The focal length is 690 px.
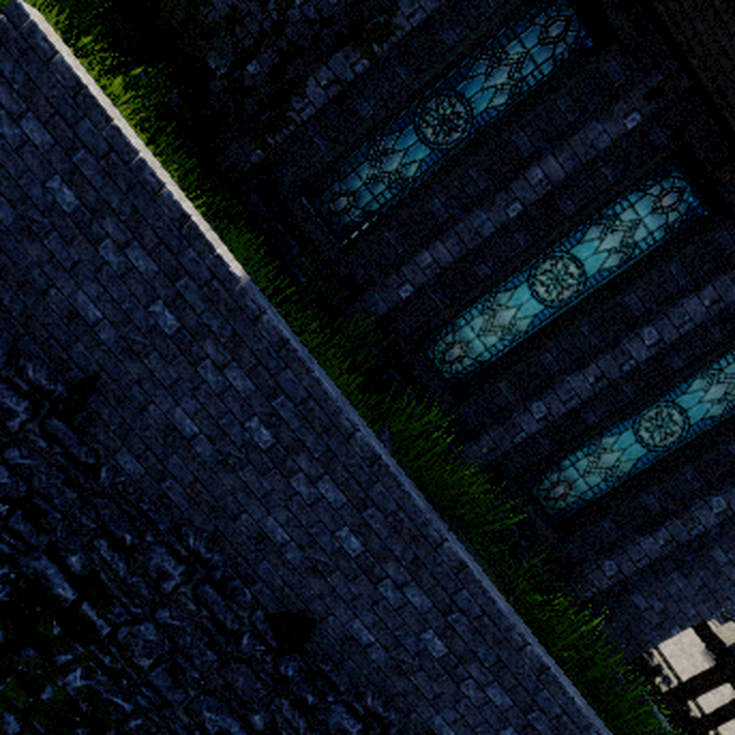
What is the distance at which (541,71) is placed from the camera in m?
10.6

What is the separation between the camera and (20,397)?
6.54 meters

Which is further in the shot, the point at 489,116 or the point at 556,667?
the point at 489,116

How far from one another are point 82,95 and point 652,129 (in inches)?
320

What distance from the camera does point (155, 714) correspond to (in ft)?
23.8

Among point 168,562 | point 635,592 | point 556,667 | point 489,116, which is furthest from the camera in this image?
point 635,592

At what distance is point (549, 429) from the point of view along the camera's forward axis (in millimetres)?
11631

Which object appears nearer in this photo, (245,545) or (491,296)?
(245,545)

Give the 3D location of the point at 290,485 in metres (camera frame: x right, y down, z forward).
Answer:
(-0.83, 1.23, 7.01)

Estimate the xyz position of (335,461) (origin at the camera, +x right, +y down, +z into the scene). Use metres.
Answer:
(-0.36, 0.97, 6.97)

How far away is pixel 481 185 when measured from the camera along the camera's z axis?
1070 centimetres

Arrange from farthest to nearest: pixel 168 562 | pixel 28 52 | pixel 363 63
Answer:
1. pixel 363 63
2. pixel 168 562
3. pixel 28 52

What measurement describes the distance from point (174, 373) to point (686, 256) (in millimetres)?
8146

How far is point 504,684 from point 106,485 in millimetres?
4820

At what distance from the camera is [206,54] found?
404 inches

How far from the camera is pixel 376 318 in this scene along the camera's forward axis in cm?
1085

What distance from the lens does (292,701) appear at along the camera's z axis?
7524mm

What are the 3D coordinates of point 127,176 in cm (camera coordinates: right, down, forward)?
(-227, -179, 624)

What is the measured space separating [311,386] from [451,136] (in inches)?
224

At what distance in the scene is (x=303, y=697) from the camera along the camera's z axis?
745 cm

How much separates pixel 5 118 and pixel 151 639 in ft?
18.0

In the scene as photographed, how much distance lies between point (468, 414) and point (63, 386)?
6797 mm

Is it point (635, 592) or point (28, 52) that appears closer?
point (28, 52)
